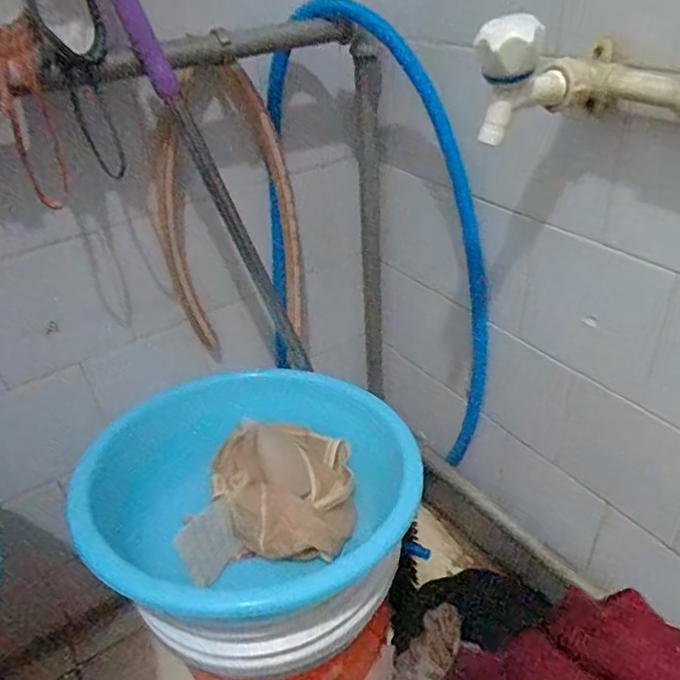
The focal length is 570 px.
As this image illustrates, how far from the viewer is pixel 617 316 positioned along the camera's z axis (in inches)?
21.83

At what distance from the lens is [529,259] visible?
2.010 ft

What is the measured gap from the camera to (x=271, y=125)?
68.9 centimetres

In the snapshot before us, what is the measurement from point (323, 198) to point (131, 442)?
0.406 m

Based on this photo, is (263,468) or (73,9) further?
(263,468)

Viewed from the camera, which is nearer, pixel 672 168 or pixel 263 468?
pixel 672 168

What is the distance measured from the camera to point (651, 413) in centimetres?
56.2

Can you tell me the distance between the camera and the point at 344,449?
0.715 meters

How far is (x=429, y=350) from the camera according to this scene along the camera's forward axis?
2.808 ft

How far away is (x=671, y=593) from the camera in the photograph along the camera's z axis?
0.625 m

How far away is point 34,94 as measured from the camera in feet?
1.679

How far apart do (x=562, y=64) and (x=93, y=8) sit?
40.1 centimetres

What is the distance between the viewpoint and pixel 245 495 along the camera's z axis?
61.8cm

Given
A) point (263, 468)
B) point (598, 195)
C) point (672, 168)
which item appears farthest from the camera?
point (263, 468)

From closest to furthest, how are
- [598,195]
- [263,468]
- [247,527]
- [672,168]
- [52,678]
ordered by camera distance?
[672,168]
[598,195]
[247,527]
[263,468]
[52,678]

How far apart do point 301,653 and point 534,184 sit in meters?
0.511

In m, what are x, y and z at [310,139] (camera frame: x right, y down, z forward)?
(-0.038, -0.262, 0.747)

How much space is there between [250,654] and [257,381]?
315 mm

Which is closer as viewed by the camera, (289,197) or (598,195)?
(598,195)

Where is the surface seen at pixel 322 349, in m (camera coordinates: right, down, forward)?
(-0.028, 0.015, 0.925)

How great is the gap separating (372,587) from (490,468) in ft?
1.056

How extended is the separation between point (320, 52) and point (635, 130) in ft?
1.286

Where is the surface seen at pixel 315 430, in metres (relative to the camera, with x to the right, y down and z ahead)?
(-0.031, 0.114, 0.726)
